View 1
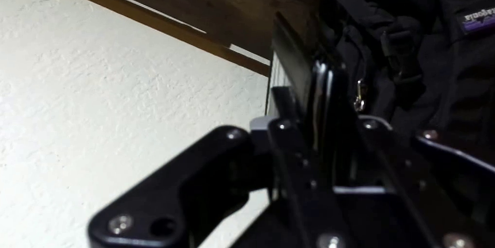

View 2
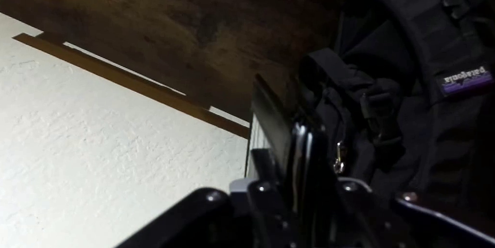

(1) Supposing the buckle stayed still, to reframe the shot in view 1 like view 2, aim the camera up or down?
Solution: up
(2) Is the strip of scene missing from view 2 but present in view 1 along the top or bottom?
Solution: bottom
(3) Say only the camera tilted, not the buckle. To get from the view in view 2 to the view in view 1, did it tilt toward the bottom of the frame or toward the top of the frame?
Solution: toward the bottom of the frame
